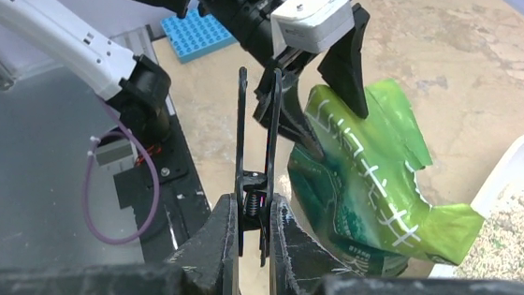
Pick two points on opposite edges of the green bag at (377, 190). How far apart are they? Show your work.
Real size ≈ 20.0 cm
Opposite edges: (313, 89), (420, 259)
Size in pixels = √((420 - 313)² + (259 - 89)²) = 201 px
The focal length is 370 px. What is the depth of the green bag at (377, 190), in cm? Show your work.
Depth = focal length × real size / size in pixels = 370 × 20.0 / 201 = 36.8 cm
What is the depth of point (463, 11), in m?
0.738
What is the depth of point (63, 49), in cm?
44.9
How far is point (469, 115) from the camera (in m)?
0.604
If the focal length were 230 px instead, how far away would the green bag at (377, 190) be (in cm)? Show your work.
Depth = focal length × real size / size in pixels = 230 × 20.0 / 201 = 22.9 cm
